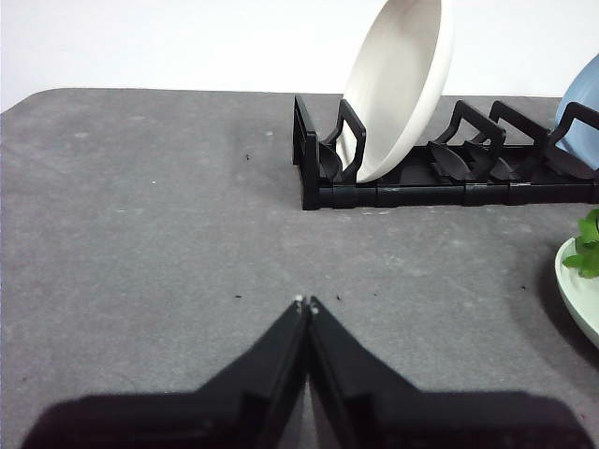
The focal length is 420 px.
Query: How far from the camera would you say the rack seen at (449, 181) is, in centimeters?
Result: 46.2 centimeters.
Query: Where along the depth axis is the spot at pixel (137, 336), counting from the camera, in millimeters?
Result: 276 millimeters.
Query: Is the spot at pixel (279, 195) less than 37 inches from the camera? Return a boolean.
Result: True
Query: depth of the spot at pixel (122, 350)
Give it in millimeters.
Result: 266 millimeters.
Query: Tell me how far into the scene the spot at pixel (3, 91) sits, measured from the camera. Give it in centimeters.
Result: 69.4 centimeters.
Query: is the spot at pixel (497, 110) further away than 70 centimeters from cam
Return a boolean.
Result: False
